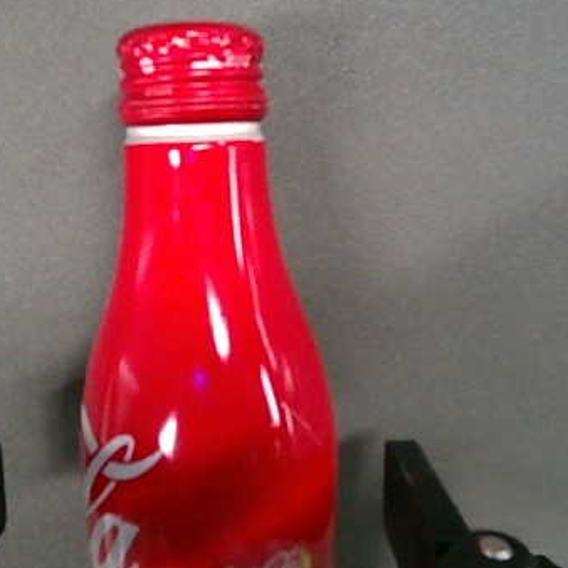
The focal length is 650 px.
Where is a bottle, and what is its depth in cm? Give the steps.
Position in the image: (204, 331)
Edge pixels: (99, 327), (310, 327)
Apparent span = 310 - 99 = 211 px
True span ≈ 4.2 cm
Depth = focal length * true span / apparent span = 650 * 4.2 / 211 = 12.9 cm
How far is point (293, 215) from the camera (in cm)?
15.4
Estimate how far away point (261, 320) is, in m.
0.122
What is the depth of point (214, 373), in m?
0.118
